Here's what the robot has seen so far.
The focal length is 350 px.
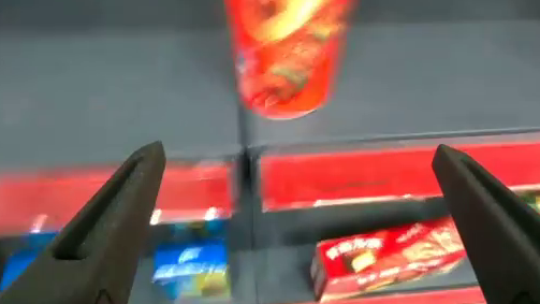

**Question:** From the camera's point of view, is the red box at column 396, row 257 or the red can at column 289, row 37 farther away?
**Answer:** The red box.

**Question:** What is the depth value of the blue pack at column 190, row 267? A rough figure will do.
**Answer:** 0.46 m from the camera.

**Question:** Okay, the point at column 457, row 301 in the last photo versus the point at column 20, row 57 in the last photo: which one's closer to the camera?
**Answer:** The point at column 20, row 57 in the last photo is closer to the camera.

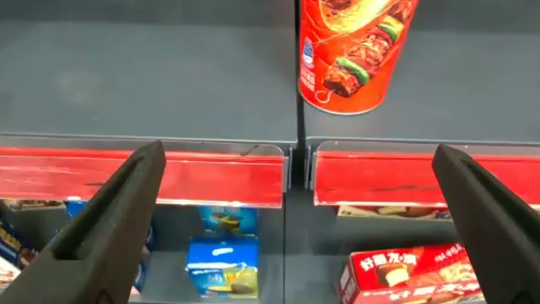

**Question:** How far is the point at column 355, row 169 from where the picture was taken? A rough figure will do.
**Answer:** It's about 0.23 m away.

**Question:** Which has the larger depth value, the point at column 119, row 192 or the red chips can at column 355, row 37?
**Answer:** The red chips can at column 355, row 37, by depth.

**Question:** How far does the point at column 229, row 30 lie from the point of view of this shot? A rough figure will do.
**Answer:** Somewhere near 0.31 m.

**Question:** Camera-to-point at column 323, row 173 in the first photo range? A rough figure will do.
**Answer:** It's about 0.24 m away.

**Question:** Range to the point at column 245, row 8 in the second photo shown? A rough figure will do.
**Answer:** The depth is 0.34 m.

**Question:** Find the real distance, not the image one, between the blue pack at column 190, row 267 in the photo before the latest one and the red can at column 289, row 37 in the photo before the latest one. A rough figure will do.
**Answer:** 0.36 m

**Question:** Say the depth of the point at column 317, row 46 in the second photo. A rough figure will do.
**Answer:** It's 0.22 m away.

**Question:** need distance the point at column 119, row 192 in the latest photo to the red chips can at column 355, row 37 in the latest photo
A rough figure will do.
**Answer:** roughly 0.16 m

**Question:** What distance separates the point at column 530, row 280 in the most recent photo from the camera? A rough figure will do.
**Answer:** About 0.07 m.

